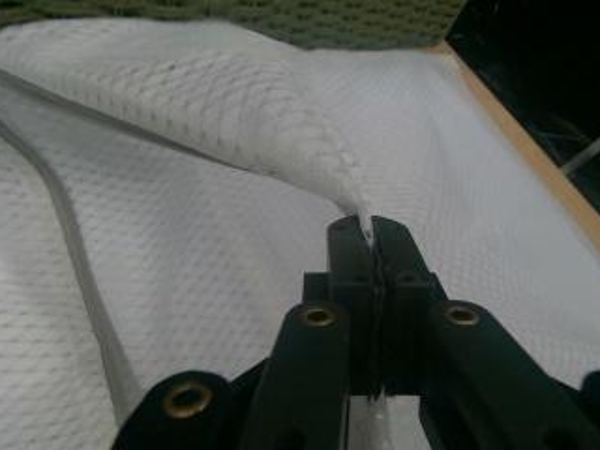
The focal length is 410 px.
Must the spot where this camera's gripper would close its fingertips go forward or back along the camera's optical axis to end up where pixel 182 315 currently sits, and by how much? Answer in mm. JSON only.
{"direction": "forward", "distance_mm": 90}

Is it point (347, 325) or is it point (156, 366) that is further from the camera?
point (156, 366)

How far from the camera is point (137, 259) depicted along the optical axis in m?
0.209

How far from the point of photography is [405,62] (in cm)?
36.9

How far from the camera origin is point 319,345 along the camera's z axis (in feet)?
0.209

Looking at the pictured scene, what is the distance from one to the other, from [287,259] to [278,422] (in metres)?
0.187

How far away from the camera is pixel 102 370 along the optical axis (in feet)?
0.601

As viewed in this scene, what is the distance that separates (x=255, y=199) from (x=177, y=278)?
66 mm

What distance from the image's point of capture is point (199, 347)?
0.197 metres

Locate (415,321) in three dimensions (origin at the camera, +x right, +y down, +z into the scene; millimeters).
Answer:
(22, 19, 77)

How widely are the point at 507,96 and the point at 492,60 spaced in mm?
184

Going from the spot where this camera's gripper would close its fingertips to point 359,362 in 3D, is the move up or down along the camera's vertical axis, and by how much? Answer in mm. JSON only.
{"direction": "down", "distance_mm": 21}

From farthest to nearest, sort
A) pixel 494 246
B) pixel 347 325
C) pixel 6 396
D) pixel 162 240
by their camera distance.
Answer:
1. pixel 494 246
2. pixel 162 240
3. pixel 6 396
4. pixel 347 325

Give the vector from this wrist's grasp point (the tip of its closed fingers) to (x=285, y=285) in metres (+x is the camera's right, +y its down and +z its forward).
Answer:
(-0.024, 0.027, 0.116)

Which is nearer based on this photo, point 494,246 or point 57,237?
point 57,237

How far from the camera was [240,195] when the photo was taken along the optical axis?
242mm

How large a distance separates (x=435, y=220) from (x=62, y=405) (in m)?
0.245

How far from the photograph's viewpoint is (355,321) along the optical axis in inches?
3.13

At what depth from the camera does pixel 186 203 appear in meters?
0.227

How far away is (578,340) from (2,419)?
0.341 metres

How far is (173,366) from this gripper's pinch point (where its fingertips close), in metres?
0.124

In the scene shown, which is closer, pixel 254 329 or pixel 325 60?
pixel 254 329

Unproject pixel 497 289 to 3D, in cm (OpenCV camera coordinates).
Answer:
(14.3, 4.7, 28.4)

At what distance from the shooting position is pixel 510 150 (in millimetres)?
374

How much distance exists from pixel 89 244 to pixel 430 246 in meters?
0.209

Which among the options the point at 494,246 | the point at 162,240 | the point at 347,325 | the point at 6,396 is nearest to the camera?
the point at 347,325

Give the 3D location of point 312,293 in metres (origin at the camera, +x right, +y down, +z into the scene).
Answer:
(0.003, 0.015, 0.089)
